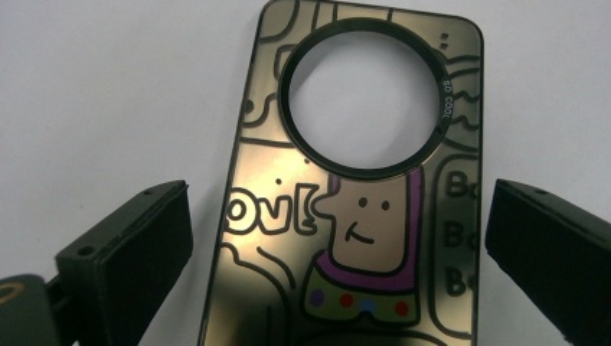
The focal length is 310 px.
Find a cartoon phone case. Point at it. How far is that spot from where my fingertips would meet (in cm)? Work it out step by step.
Where the fingertips would meet: at (332, 193), depth ~ 11.4 cm
Cartoon phone case: at (345, 265), depth ~ 9.3 cm
Forward = object depth - fingertip depth = 9.3 - 11.4 = -2.1 cm
Right of the fingertips ~ 0.2 cm
Down from the fingertips ~ 2.0 cm
Straight-line distance = sqrt(forward**2 + right**2 + down**2) = sqrt((-2.1)**2 + 0.2**2 + 2.0**2) = 2.9 cm
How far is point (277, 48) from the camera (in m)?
0.107
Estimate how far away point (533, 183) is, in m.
0.108
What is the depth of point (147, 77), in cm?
11.6
